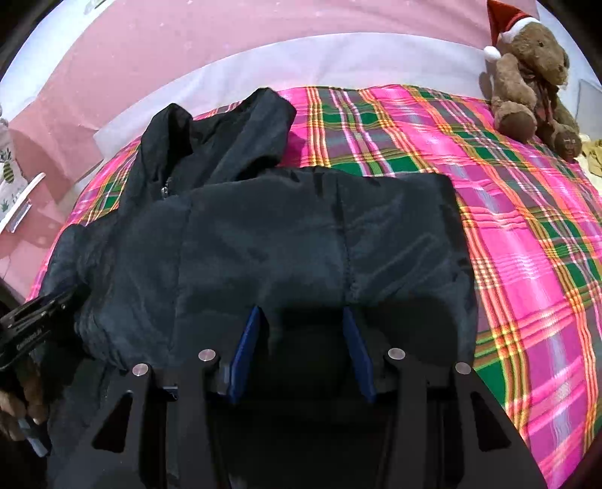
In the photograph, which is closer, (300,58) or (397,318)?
(397,318)

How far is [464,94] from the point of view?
43.5 cm

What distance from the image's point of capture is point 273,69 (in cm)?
47.5

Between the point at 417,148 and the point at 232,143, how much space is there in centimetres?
26.3

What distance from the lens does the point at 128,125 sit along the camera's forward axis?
57.1cm

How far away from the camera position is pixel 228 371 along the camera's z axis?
0.067 metres

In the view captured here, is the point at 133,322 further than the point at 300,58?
No

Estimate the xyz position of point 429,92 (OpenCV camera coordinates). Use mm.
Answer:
(341, -419, 425)

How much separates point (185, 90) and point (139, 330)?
702 millimetres

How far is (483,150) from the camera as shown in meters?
0.276

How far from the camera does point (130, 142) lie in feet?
2.041

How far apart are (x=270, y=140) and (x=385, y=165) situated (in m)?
0.149

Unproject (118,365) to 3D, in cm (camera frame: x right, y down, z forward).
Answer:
(-13.5, 8.4, 11.8)

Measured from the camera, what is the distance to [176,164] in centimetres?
29.4

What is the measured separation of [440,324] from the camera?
100mm

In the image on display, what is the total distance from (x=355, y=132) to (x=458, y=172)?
0.181 metres

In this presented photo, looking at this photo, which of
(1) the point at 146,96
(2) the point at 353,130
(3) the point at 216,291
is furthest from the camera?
(1) the point at 146,96
